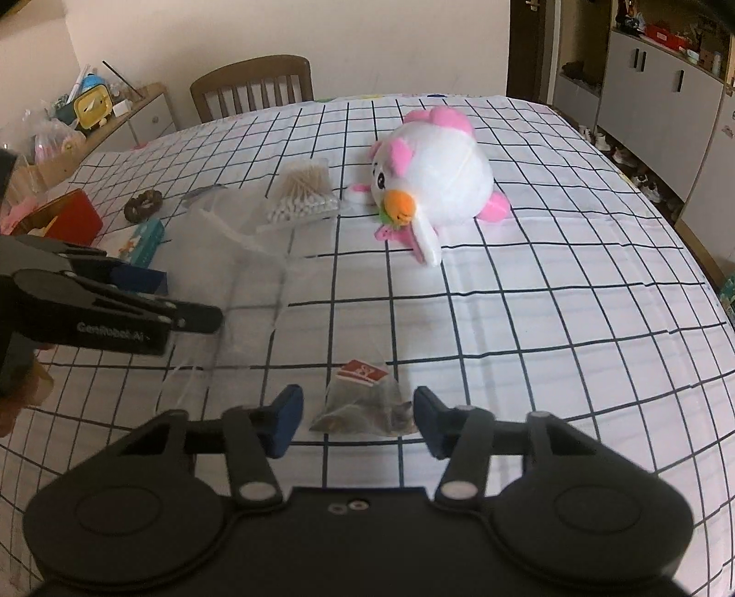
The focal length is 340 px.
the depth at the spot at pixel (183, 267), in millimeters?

269 mm

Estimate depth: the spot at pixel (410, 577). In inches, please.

1.5 in

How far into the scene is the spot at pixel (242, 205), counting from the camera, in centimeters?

31.6 cm

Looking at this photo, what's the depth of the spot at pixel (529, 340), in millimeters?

195 mm

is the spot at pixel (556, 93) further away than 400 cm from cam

no

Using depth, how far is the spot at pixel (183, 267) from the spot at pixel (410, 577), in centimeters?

29.3 cm

